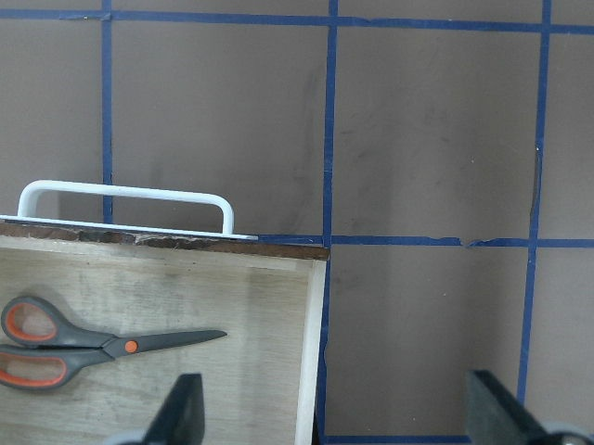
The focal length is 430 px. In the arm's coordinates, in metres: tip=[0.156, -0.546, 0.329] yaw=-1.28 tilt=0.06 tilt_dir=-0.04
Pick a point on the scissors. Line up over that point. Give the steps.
Scissors: at (58, 348)
Going straight down, the gripper lands at: (310, 289)
Error right in the picture ≈ -0.212 m
Error up in the picture ≈ -0.050 m
Picture right, in the arm's axes = (cos(yaw), sin(yaw)) = (cos(-1.28), sin(-1.28)) = (0.287, -0.958)
Picture up, in the arm's axes = (-sin(yaw), cos(yaw)) = (0.958, 0.287)
Move = error right × picture right + error up × picture up = -0.212 × (0.287, -0.958) + (-0.050) × (0.958, 0.287) = (-0.109, 0.189) m
Goal = tip + move = (0.156, -0.546) + (-0.109, 0.189) = (0.047, -0.357) m
Length of the move = √((-0.109)² + 0.189²) = 0.218 m
Already lined up (within 0.02 m)? 0.218 ≥ 0.02, so no
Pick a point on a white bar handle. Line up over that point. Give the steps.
White bar handle: at (35, 189)
Going straight down, the gripper lands at: (310, 289)
Error right in the picture ≈ -0.212 m
Error up in the picture ≈ 0.082 m
Picture right, in the arm's axes = (cos(yaw), sin(yaw)) = (cos(-1.28), sin(-1.28)) = (0.287, -0.958)
Picture up, in the arm's axes = (-sin(yaw), cos(yaw)) = (0.958, 0.287)
Move = error right × picture right + error up × picture up = -0.212 × (0.287, -0.958) + 0.082 × (0.958, 0.287) = (0.018, 0.227) m
Goal = tip + move = (0.156, -0.546) + (0.018, 0.227) = (0.174, -0.319) m
Length of the move = √(0.018² + 0.227²) = 0.228 m
Already lined up (within 0.02 m)? 0.228 ≥ 0.02, so no
